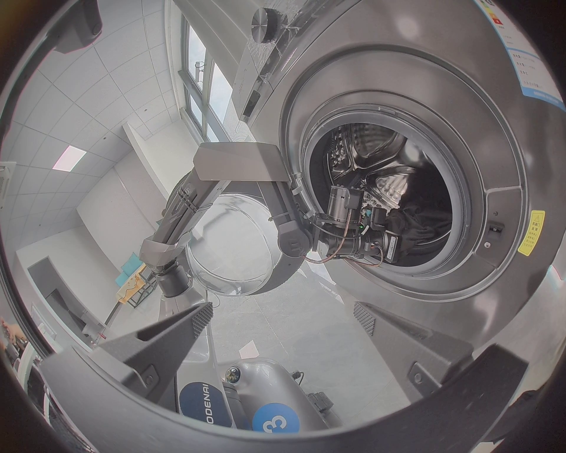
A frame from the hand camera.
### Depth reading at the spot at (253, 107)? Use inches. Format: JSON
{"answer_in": 11.6}

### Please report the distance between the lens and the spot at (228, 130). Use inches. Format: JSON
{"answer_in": 85.0}

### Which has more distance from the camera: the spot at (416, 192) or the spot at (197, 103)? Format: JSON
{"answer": "spot at (197, 103)"}

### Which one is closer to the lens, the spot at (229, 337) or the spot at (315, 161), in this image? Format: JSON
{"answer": "spot at (315, 161)"}

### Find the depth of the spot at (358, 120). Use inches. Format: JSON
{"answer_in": 6.1}

